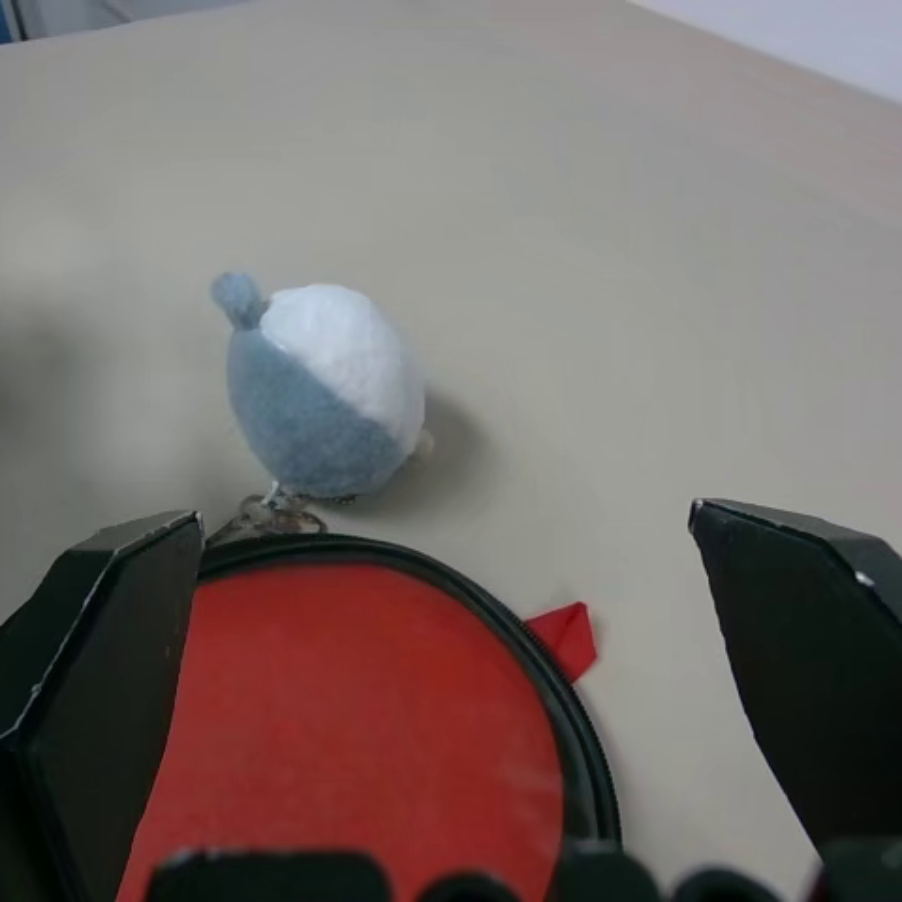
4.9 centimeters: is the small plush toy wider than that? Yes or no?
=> Yes
